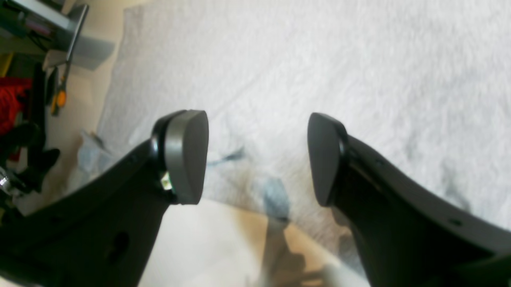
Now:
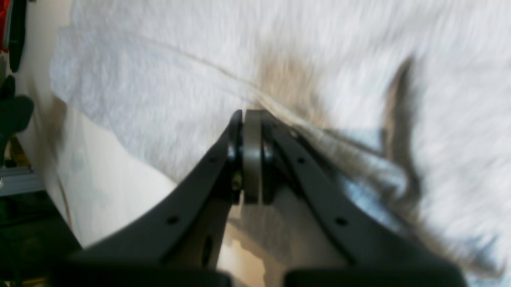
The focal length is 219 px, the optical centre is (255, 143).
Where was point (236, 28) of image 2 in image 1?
[186, 106]
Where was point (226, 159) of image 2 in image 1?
on the gripper
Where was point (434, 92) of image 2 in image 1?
[243, 114]
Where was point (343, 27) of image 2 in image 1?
[219, 100]
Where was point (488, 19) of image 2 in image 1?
[250, 92]
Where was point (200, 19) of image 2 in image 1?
[171, 105]
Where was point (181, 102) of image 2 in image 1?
hidden
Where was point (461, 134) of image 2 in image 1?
[250, 124]
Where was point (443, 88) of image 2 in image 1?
[244, 112]
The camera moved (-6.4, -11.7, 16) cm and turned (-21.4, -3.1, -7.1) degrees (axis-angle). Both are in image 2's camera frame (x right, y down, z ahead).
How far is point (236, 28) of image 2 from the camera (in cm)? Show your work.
In image 1: (186, 106)
Lens distortion: small
With the camera's turn undone = (186, 106) rotated by (21.4, 3.1, 7.1) degrees = (201, 4)
Disparity in x = 201 - 236 = -35 px
Pixels from centre = 201 - 255 = -54 px
Depth = (focal length * move right - pixels from centre * move ahead) / disparity = (219 * (-6.4) - (-54) * 16) / (-35) = (-1401.6 - (-864)) / (-35) = -537.6 / (-35) = 15.4 cm
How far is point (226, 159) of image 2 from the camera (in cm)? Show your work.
In image 1: it moves with the camera, so can't triangulate
Depth ~ 8.6 cm
